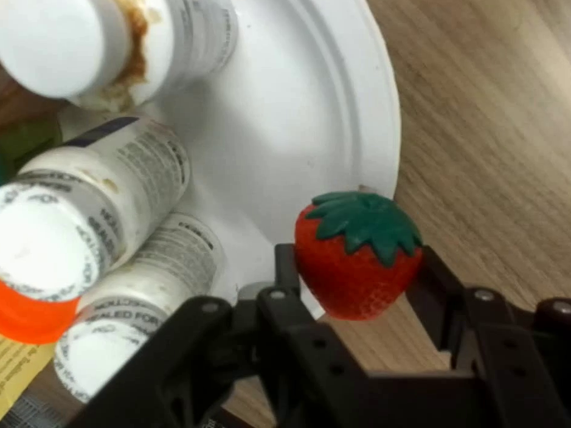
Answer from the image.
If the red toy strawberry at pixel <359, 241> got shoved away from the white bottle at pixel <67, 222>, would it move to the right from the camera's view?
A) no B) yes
B
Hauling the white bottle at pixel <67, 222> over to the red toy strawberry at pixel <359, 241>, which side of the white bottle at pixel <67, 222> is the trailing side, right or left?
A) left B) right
A
